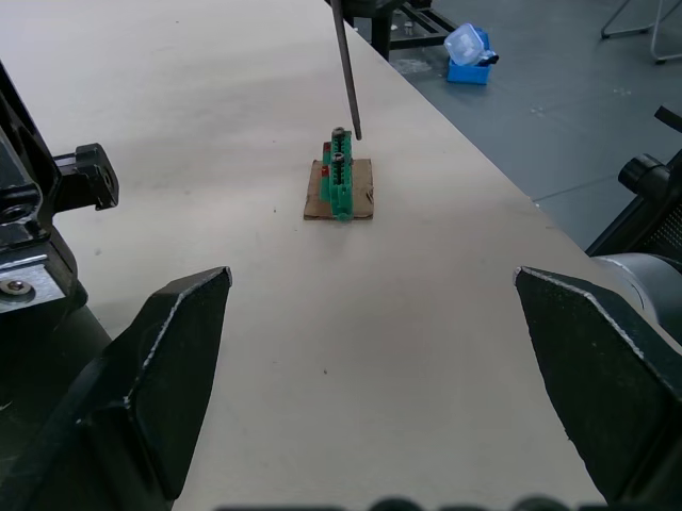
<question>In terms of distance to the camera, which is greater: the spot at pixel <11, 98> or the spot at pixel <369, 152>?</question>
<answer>The spot at pixel <369, 152></answer>
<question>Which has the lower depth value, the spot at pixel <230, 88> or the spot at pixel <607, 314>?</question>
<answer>The spot at pixel <607, 314></answer>
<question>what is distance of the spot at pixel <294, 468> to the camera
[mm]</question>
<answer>101 mm</answer>
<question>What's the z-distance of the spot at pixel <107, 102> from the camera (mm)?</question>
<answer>246 mm</answer>
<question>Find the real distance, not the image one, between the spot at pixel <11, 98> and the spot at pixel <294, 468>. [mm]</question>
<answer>97 mm</answer>
